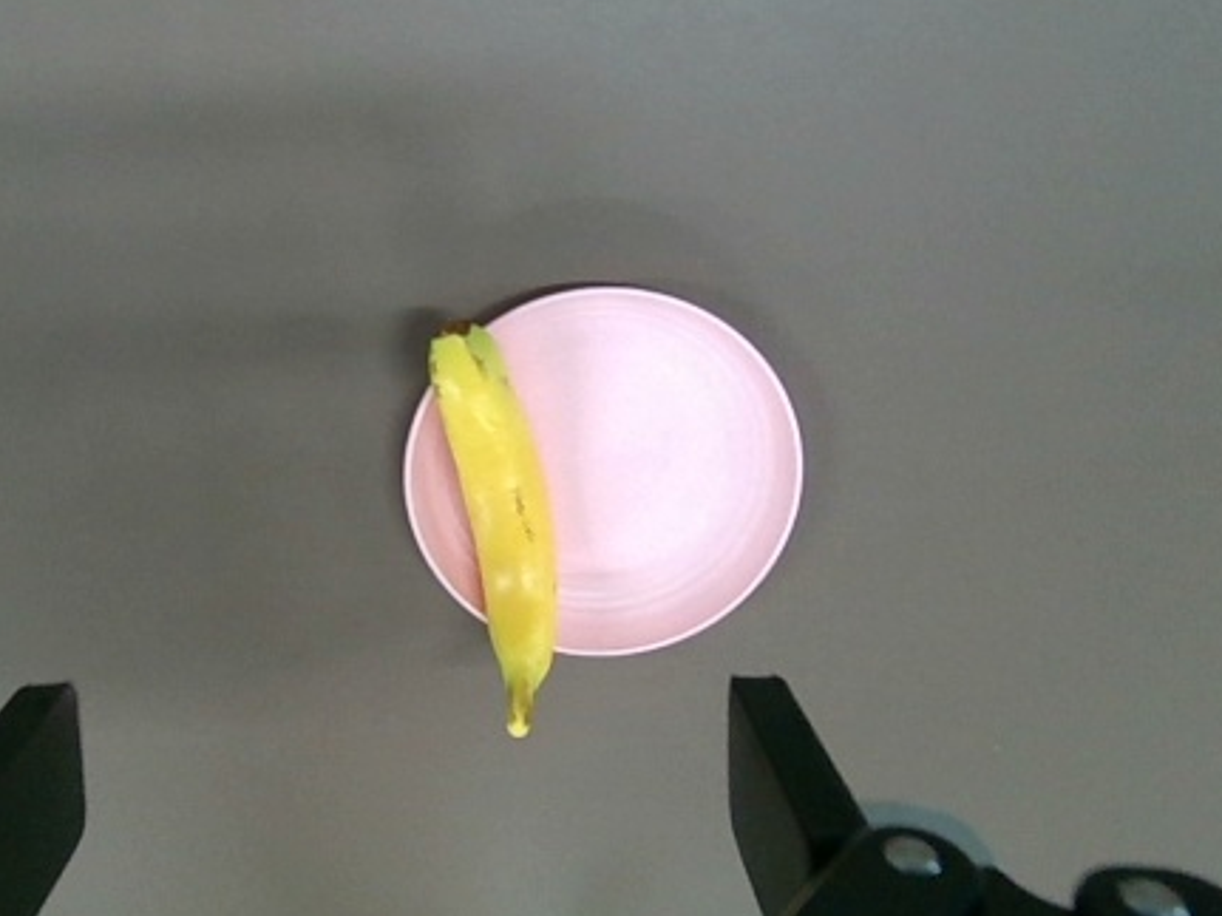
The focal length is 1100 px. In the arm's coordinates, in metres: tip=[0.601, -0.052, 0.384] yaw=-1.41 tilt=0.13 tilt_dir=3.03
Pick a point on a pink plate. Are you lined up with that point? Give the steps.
Pink plate: pixel (662, 421)
Where the gripper would land: (473, 235)
Offset right in the picture ~ 0.094 m
Offset up in the picture ~ -0.095 m
Picture right, in the arm's axes = (cos(yaw), sin(yaw)) = (cos(-1.41), sin(-1.41)) = (0.160, -0.987)
Picture up, in the arm's axes = (-sin(yaw), cos(yaw)) = (0.987, 0.160)
Move = offset right * picture right + offset up * picture up = 0.094 * (0.160, -0.987) + (-0.095) * (0.987, 0.160) = (-0.079, -0.108) m
Goal = tip + move = (0.601, -0.052) + (-0.079, -0.108) = (0.522, -0.160) m
Distance to move = sqrt((-0.079)**2 + (-0.108)**2) = 0.134 m
Lined up (within 0.02 m)? 0.134 >= 0.02, so no
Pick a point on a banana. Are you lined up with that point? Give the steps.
Banana: pixel (480, 406)
Where the gripper would land: (473, 235)
Offset right in the picture ~ 0.004 m
Offset up in the picture ~ -0.068 m
Picture right, in the arm's axes = (cos(yaw), sin(yaw)) = (cos(-1.41), sin(-1.41)) = (0.160, -0.987)
Picture up, in the arm's axes = (-sin(yaw), cos(yaw)) = (0.987, 0.160)
Move = offset right * picture right + offset up * picture up = 0.004 * (0.160, -0.987) + (-0.068) * (0.987, 0.160) = (-0.066, -0.015) m
Goal = tip + move = (0.601, -0.052) + (-0.066, -0.015) = (0.535, -0.067) m
Distance to move = sqrt((-0.066)**2 + (-0.015)**2) = 0.068 m
Lined up (within 0.02 m)? 0.068 >= 0.02, so no
